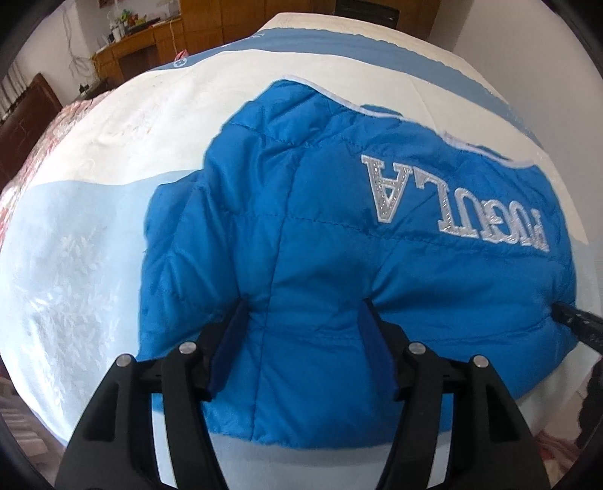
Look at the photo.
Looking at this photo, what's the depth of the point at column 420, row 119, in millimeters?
That's 245 mm.
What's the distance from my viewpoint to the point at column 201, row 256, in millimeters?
About 115 mm.
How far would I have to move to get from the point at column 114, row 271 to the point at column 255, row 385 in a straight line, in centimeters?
19.8 cm or so.
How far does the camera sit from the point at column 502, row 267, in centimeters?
Close to 12.6 cm.
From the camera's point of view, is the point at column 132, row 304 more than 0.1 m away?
yes
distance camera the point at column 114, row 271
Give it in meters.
I'd estimate 0.183 m.
